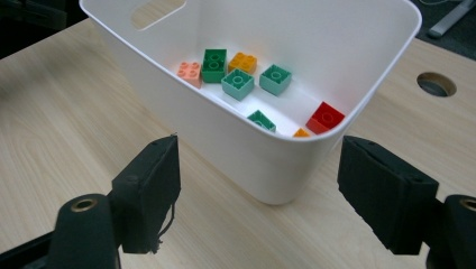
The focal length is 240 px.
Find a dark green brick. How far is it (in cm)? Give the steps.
Location: (214, 63)
Opposite edges: (202, 66), (225, 66)
Size in the image = 225 - 202 = 23 px
Real size ≈ 3.2 cm
Depth = focal length × real size / size in the image = 240 × 3.2 / 23 = 33.4 cm
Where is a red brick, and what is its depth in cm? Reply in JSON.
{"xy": [325, 118], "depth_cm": 29.0}
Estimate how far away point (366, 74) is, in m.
0.255
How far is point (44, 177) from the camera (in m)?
0.286
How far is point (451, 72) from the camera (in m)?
0.354
